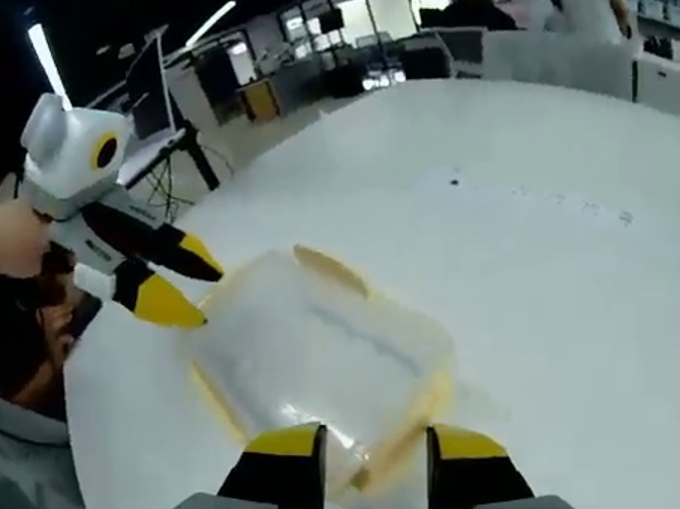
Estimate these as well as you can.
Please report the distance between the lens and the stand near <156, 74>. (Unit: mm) The distance from the camera to the stand near <156, 74> is 523 millimetres.
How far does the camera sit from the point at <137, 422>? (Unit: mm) Relative to the camera, the point at <137, 422> sits at a depth of 247 millimetres.
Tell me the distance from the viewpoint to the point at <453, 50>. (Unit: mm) The depth of the point at <453, 50> is 1706 millimetres.
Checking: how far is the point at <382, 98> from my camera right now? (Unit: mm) The estimated depth of the point at <382, 98> from the camera is 814 millimetres.
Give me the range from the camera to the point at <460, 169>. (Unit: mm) Along the camera's viewing axis, the point at <460, 169> is 386 millimetres out.
